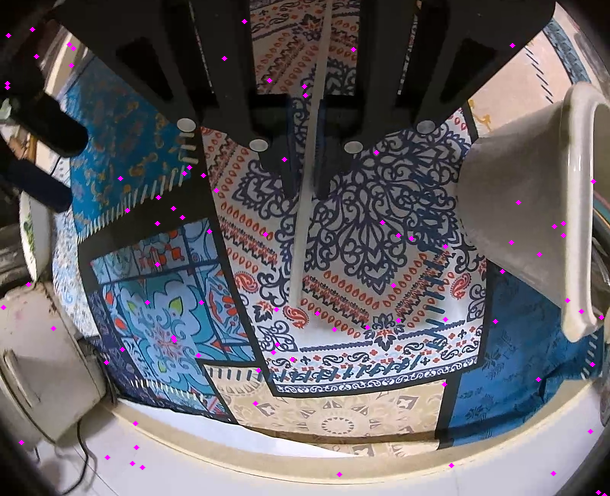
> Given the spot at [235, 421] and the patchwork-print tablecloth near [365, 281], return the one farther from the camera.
the spot at [235, 421]
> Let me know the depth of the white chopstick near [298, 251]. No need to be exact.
14 centimeters
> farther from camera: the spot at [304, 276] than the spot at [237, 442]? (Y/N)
N
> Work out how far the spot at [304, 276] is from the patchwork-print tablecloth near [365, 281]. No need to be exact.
4 centimeters
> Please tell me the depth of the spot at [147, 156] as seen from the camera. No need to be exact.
14 centimeters
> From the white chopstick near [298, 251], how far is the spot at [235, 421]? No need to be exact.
21 centimeters
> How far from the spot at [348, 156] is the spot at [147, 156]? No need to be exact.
16 centimeters
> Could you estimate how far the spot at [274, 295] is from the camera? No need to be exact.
15 centimeters
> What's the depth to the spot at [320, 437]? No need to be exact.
18 centimeters
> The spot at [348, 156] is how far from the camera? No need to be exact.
9 centimeters
